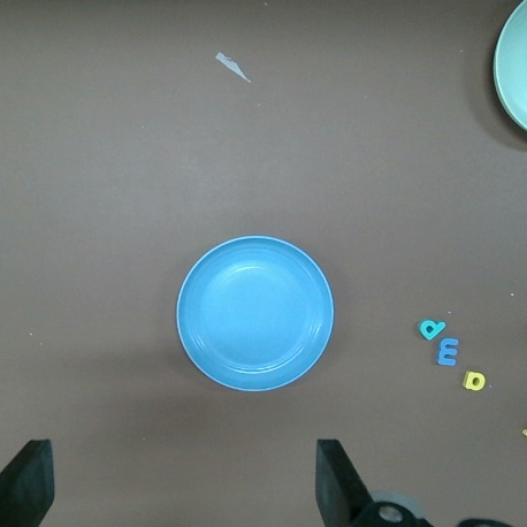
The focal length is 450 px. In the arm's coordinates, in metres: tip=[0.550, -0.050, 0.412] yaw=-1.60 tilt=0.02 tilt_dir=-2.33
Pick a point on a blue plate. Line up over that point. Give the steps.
Blue plate: pixel (254, 304)
Going straight down, the gripper lands at: (201, 297)
Error right in the picture ≈ 0.068 m
Error up in the picture ≈ -0.011 m
Picture right, in the arm's axes = (cos(yaw), sin(yaw)) = (cos(-1.60), sin(-1.60)) = (-0.029, -1.000)
Picture up, in the arm's axes = (-sin(yaw), cos(yaw)) = (1.000, -0.029)
Move = error right · picture right + error up · picture up = 0.068 · (-0.029, -1.000) + (-0.011) · (1.000, -0.029) = (-0.013, -0.068) m
New position = tip + move = (0.550, -0.050) + (-0.013, -0.068) = (0.537, -0.118) m
Length of the move = √((-0.013)² + (-0.068)²) = 0.069 m
Lined up to begin with (within 0.02 m)? 0.069 ≥ 0.02, so no
